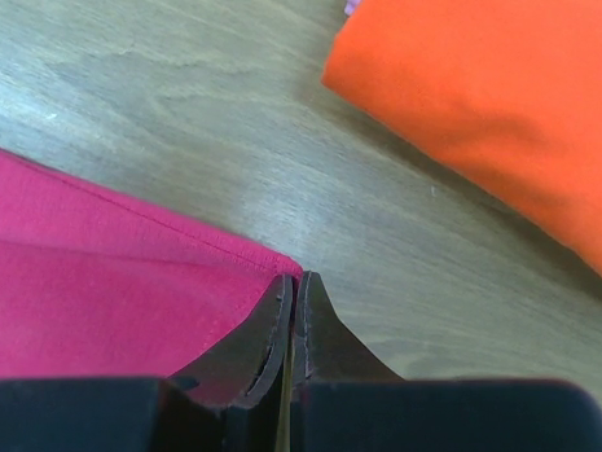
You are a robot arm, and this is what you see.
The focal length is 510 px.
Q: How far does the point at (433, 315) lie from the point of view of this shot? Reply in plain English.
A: The depth of the point at (433, 315) is 22.2 centimeters.
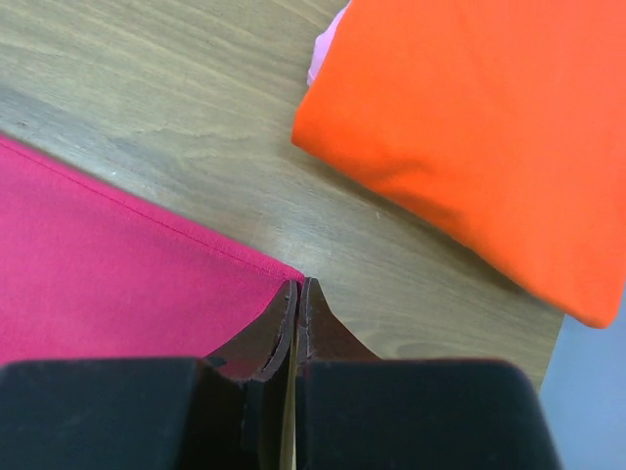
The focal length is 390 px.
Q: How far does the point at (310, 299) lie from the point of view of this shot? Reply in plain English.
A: The depth of the point at (310, 299) is 12.1 centimeters.
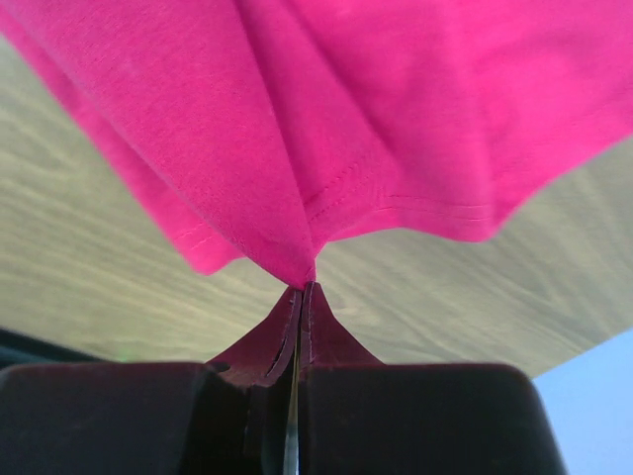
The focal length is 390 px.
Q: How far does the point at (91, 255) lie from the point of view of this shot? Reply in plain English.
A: The depth of the point at (91, 255) is 17.7 centimeters.
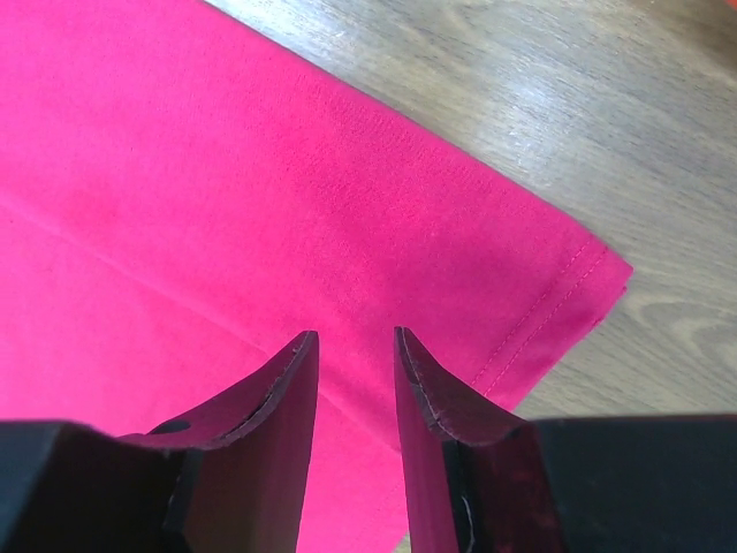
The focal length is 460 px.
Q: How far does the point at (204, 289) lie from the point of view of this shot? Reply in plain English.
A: The depth of the point at (204, 289) is 20.1 centimeters.
